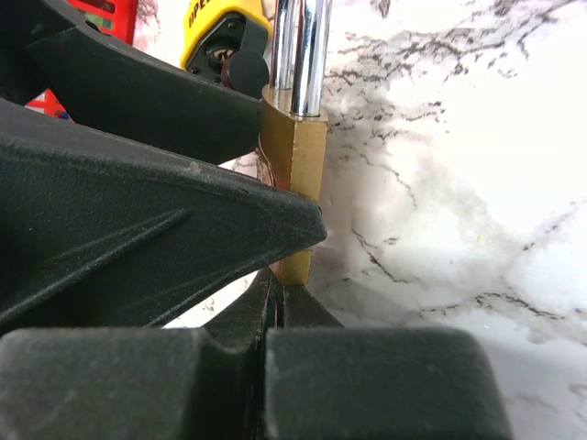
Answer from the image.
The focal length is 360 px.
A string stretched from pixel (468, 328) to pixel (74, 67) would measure 0.155 metres.
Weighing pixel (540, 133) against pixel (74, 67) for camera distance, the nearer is pixel (540, 133).
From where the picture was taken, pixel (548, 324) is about 0.086 metres away.
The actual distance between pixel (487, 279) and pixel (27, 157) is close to 0.109 metres.
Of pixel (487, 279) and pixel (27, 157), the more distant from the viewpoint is pixel (487, 279).
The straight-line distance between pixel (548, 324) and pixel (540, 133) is 0.047 metres.
